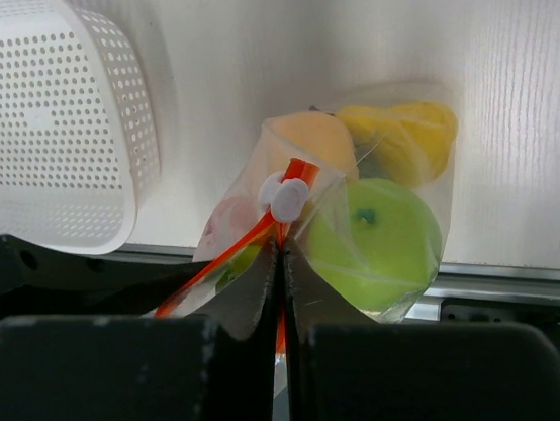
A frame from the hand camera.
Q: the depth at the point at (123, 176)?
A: 0.34 m
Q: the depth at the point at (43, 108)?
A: 0.44 m
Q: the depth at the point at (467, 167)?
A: 0.33 m
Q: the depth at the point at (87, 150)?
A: 0.45 m
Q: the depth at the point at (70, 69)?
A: 0.41 m
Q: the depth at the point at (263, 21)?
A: 0.34 m
